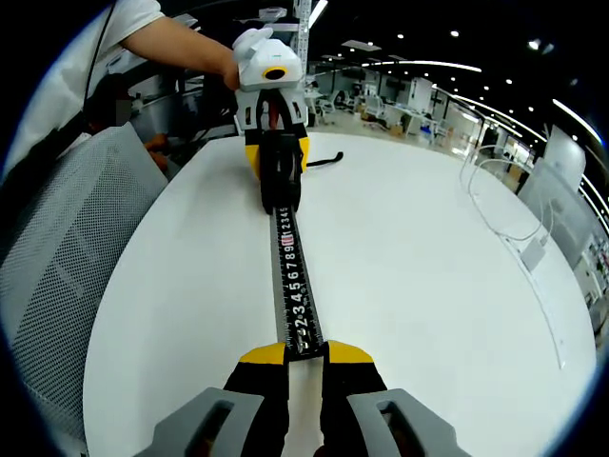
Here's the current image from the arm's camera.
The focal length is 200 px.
the depth at the point at (219, 272)? In centimetres, please. Use a full sentence.
Answer:
Looking through the camera, the point at (219, 272) is about 16.8 cm away.
What distance separates the point at (219, 272) from the case @ (281, 170)? In centimetres, please. Use a full sentence.
Answer:
The distance of the point at (219, 272) from the case @ (281, 170) is about 12.1 cm.
How far away from the viewer does the point at (168, 309) sit? In centimetres, please. Use a full sentence.
Answer:
The distance from the camera to the point at (168, 309) is 13.4 cm.
